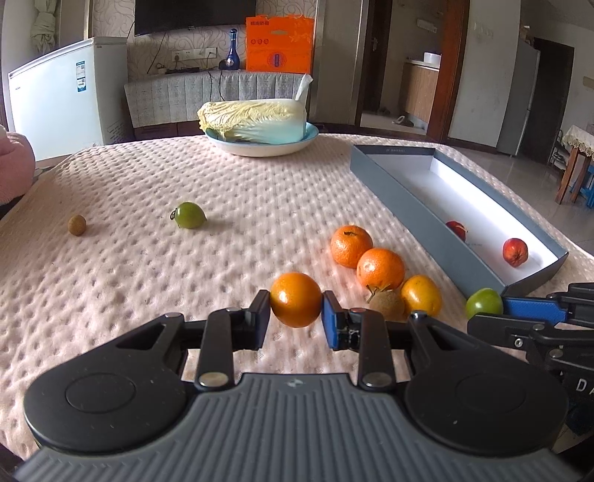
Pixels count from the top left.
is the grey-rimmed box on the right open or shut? It's open, with no lid on it.
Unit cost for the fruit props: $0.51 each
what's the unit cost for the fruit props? The fruit props cost $0.51 each.
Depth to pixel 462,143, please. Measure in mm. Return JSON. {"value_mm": 2407}
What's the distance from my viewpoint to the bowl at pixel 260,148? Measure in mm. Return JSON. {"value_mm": 399}
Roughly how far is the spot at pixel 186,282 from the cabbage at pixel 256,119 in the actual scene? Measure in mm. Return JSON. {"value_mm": 316}
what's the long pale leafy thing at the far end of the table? A napa cabbage
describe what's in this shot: A black gripper holds a small orange fruit over a quilted table cover, with other fruit, an open grey box and a cabbage on a plate around it in a living room.
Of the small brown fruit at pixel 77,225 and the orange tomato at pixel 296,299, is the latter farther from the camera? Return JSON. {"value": false}
